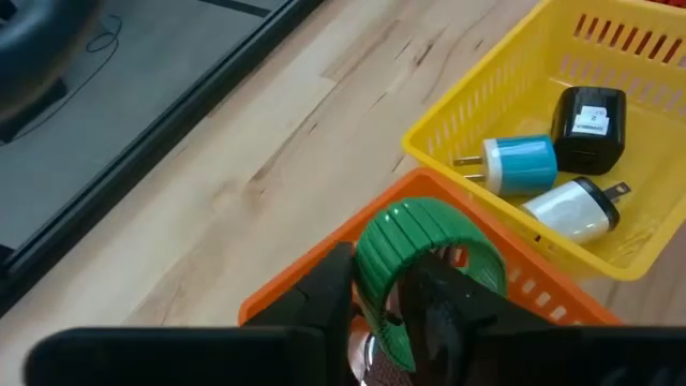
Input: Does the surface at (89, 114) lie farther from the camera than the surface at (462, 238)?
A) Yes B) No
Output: A)
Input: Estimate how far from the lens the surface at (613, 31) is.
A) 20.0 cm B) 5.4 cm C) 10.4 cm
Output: A)
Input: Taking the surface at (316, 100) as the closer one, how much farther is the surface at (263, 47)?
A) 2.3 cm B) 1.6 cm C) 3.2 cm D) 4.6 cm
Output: D)
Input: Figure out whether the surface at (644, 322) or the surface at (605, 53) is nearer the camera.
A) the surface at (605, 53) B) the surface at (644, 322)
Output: B)
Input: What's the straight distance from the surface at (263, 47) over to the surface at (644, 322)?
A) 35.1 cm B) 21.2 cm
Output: A)
